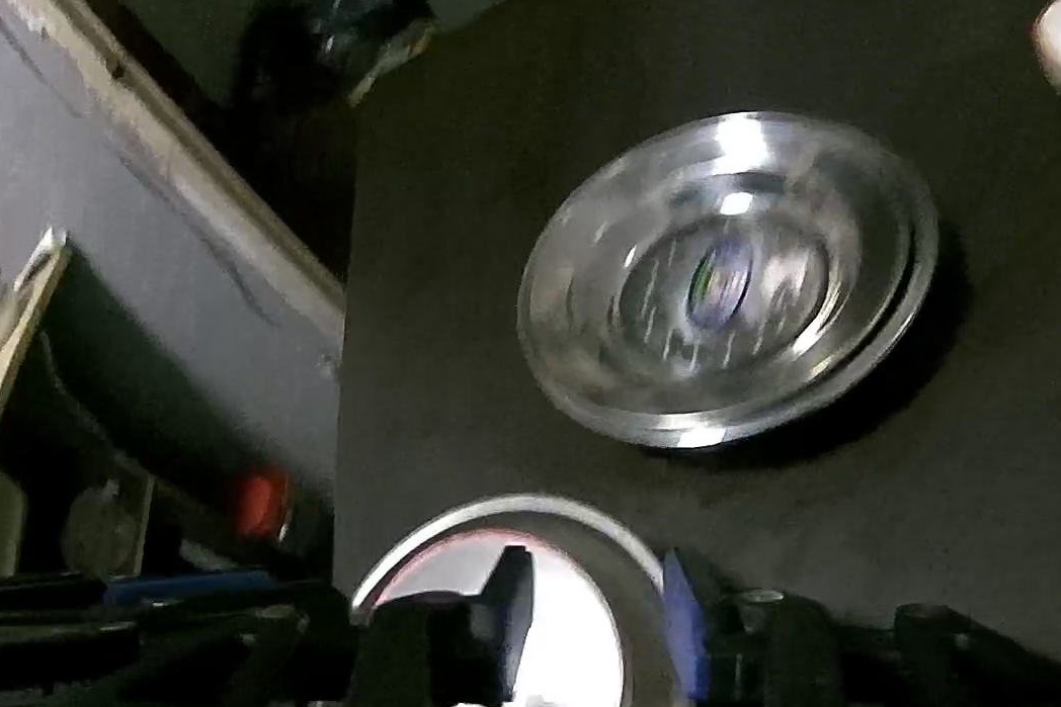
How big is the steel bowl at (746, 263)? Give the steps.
Real size: about 16.8 cm
Edge pixels: (527, 362), (928, 192)
Size in pixels = sqrt((928 - 527)^2 + (362 - 192)^2) = 436 px
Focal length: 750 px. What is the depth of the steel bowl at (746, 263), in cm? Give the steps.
Distance from the camera = focal length * real size / size in pixels = 750 * 16.8 / 436 = 28.9 cm
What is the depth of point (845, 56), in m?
0.373
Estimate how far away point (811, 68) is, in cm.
38.0
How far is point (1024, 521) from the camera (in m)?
0.206
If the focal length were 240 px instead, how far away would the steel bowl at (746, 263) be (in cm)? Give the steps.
Distance from the camera = focal length * real size / size in pixels = 240 * 16.8 / 436 = 9.2 cm
